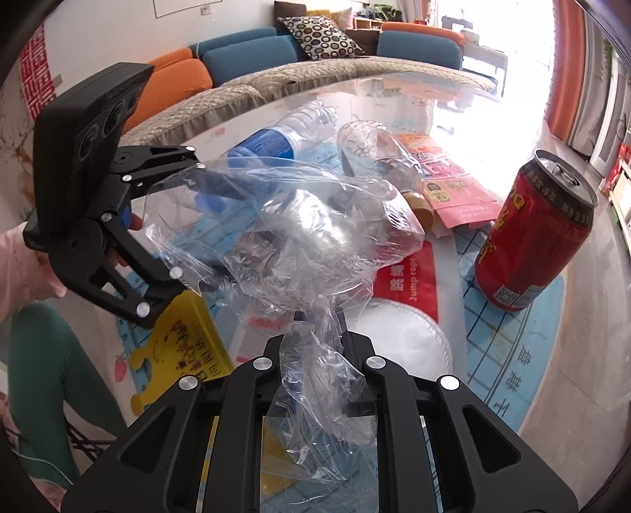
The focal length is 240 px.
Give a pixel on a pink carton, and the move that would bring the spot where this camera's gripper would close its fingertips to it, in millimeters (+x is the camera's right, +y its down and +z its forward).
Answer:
(452,185), offset (127, -105, 70)

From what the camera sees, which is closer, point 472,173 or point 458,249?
point 458,249

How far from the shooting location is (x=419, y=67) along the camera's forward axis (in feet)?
3.321

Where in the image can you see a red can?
(533, 233)

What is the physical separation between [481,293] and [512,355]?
0.056 meters

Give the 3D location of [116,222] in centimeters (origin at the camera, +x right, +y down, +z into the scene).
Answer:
(-11.3, -1.9, 9.9)

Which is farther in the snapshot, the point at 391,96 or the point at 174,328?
the point at 391,96

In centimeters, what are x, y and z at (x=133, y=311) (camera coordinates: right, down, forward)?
(-7.9, 2.3, 8.0)

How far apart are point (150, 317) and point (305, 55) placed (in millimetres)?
2081

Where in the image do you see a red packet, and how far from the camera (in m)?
[409,276], 0.170 m

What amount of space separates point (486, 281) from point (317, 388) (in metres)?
0.142

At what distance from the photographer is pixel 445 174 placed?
0.212 metres

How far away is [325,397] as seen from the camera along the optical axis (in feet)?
0.253

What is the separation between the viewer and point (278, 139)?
0.221m

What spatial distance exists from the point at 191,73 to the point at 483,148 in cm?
157.2

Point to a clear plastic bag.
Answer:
(316, 233)

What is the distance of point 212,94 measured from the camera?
833mm

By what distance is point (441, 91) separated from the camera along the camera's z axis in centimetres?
54.3

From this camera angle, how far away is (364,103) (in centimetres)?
43.3

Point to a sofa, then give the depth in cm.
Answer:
(245,59), 116.8 cm

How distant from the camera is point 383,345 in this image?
137 millimetres

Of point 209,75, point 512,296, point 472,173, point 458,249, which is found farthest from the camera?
point 209,75
